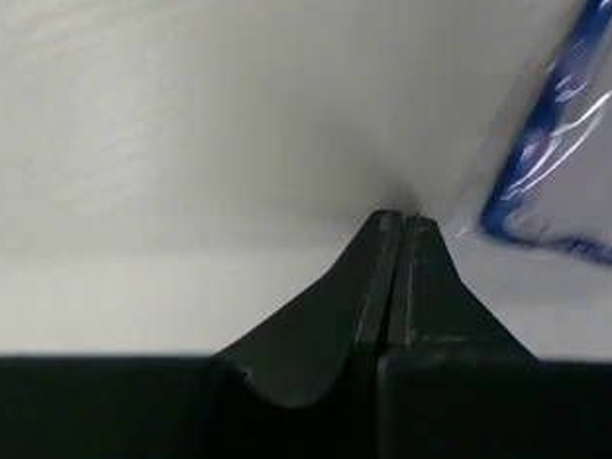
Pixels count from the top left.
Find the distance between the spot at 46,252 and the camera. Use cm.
15.6

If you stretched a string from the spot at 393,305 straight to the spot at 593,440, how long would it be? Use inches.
2.7

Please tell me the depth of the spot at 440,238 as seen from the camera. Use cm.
12.6

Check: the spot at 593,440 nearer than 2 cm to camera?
No

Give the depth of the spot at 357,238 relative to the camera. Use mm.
129

